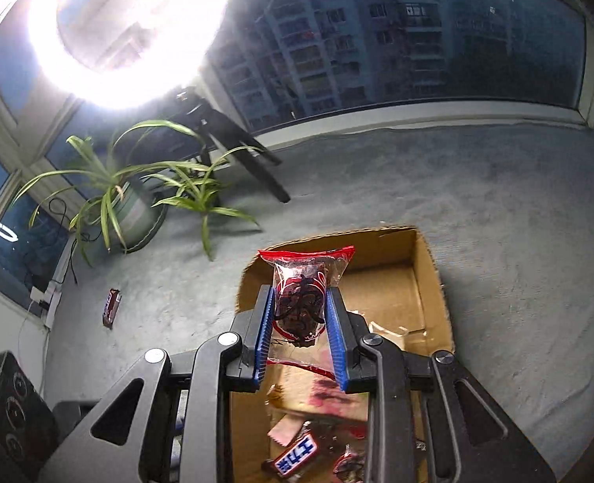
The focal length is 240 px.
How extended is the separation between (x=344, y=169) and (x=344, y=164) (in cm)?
1.3

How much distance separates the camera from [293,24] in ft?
0.909

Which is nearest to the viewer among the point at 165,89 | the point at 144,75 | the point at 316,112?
the point at 144,75

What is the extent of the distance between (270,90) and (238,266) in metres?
0.313

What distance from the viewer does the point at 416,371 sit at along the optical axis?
6.8 cm

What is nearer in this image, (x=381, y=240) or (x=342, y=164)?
(x=381, y=240)

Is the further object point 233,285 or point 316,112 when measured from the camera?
point 316,112

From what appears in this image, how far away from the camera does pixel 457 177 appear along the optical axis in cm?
27.4

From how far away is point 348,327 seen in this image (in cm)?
9.1

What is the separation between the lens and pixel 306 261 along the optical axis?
13.4 cm

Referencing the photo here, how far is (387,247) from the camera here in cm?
21.9

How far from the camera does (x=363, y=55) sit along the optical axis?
12.81 inches

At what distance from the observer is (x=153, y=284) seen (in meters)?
0.353

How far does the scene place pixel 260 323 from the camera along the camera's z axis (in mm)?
92

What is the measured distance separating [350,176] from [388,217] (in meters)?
0.093

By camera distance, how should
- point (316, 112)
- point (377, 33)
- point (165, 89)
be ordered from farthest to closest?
point (316, 112) > point (377, 33) > point (165, 89)

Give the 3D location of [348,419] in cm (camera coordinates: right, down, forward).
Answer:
(4.2, 14.4, 15.4)

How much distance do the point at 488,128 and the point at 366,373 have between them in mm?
463

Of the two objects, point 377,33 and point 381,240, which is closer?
point 381,240

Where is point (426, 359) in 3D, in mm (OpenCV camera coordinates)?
(48, 44, 72)

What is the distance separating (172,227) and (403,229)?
0.397 m

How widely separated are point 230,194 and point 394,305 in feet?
1.035

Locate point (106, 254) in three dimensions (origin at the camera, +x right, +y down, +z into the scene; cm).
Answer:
(-47.5, 3.8, 46.7)
